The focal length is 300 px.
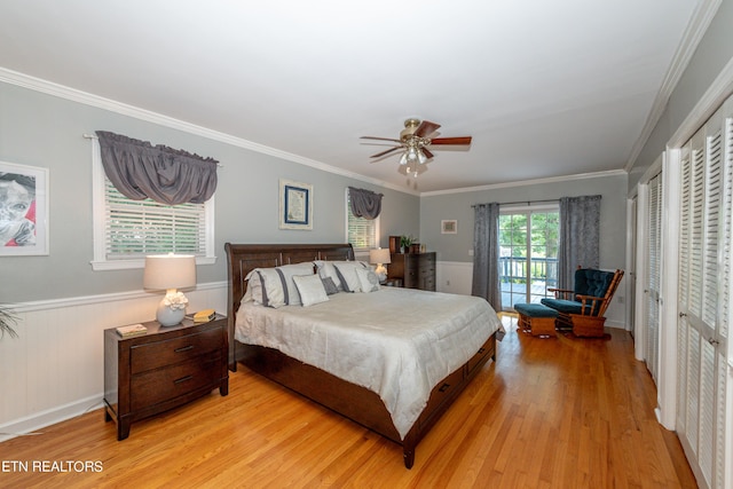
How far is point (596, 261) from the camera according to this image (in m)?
4.90

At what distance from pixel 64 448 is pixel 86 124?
239cm

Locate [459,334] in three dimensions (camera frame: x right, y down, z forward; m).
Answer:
(0.79, 0.77, 2.55)

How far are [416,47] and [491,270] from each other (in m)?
4.83

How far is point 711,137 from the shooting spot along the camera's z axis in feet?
5.21

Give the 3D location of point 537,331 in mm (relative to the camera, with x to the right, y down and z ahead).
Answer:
(2457, 1249, 4320)

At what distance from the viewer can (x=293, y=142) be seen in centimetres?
352

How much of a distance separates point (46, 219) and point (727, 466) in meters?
4.22

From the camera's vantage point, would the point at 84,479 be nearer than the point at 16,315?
Yes

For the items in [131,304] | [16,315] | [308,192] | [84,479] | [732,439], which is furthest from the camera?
[308,192]

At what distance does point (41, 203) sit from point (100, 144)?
0.60 m

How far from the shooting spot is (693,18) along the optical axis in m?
1.53

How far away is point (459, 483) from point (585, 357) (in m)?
2.75

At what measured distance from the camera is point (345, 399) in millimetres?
2244

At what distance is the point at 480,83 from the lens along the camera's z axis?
218 centimetres

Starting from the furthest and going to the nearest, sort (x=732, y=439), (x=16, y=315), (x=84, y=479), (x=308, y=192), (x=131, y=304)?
(x=308, y=192) → (x=131, y=304) → (x=16, y=315) → (x=84, y=479) → (x=732, y=439)

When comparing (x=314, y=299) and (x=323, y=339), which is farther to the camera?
(x=314, y=299)

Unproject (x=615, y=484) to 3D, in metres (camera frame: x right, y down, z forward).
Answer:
(1.42, 1.37, 1.71)

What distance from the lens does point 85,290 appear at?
244 cm

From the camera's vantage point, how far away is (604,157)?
402 cm

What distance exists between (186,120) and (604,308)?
5.61 meters

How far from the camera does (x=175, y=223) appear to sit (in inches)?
116
